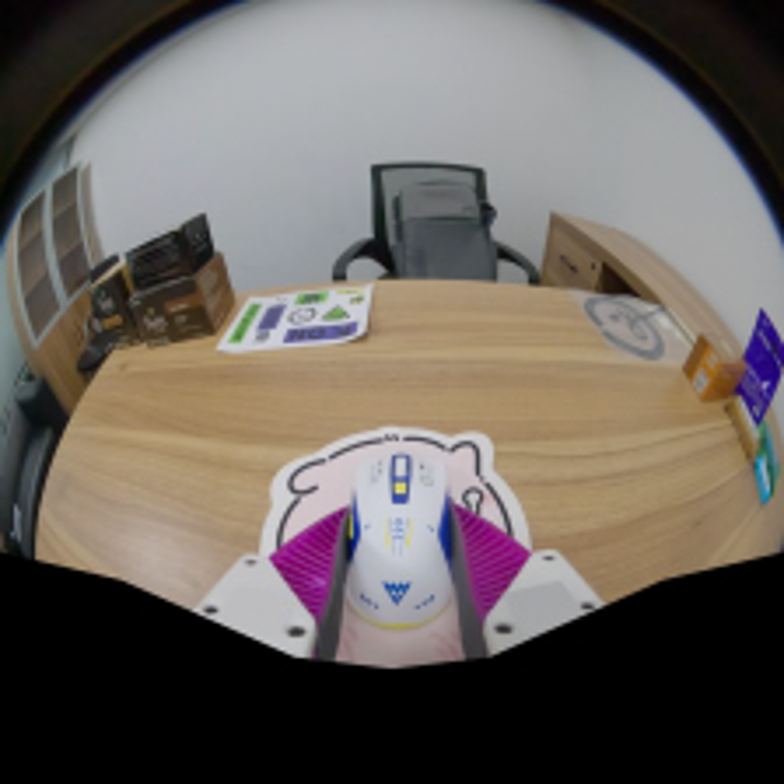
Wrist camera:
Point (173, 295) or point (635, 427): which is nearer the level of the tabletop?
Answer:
point (635, 427)
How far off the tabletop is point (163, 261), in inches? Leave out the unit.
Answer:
5.1
